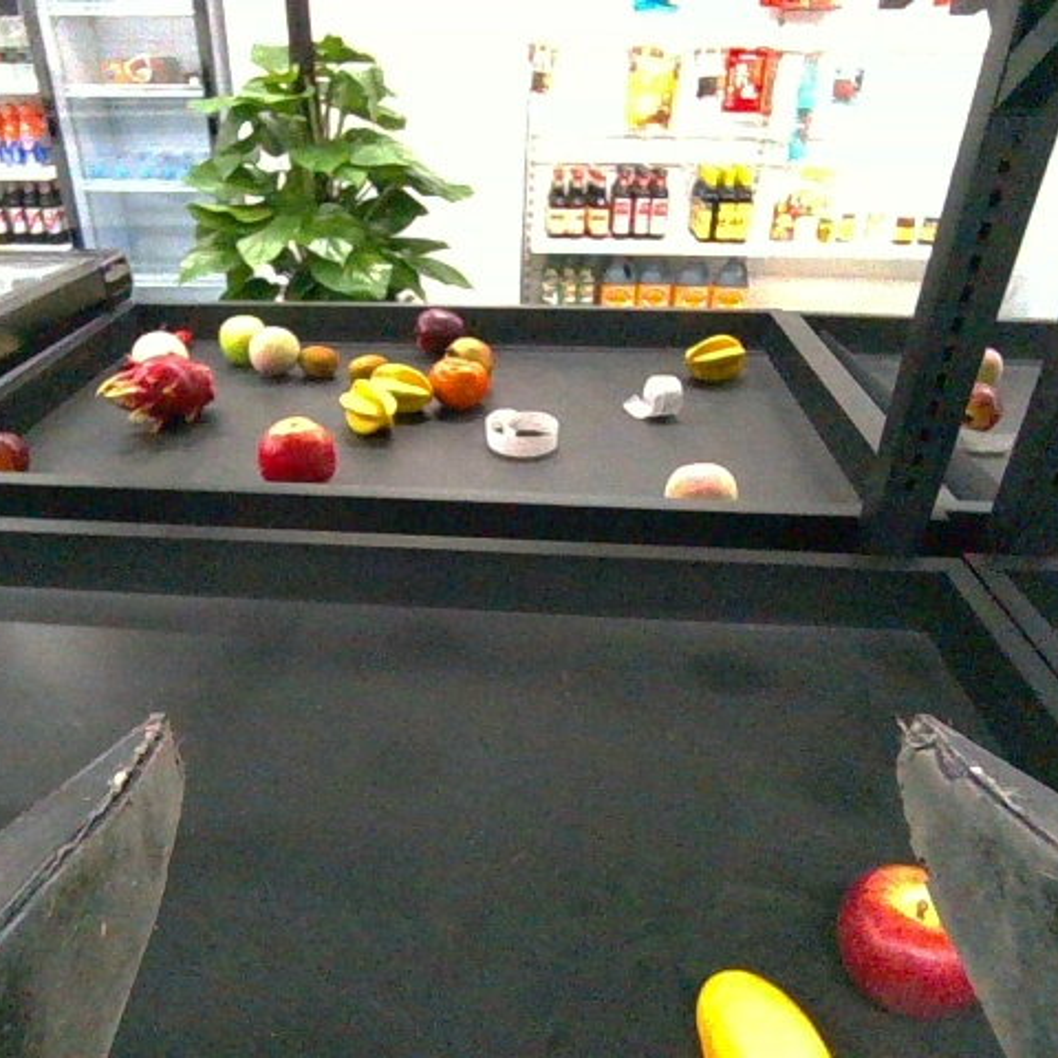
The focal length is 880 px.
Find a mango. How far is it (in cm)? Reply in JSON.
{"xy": [761, 1019], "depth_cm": 46.5}
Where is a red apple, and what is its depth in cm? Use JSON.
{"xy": [893, 937], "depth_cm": 49.5}
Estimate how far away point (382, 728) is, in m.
0.72
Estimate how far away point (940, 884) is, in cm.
9.0
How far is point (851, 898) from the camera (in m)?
0.53
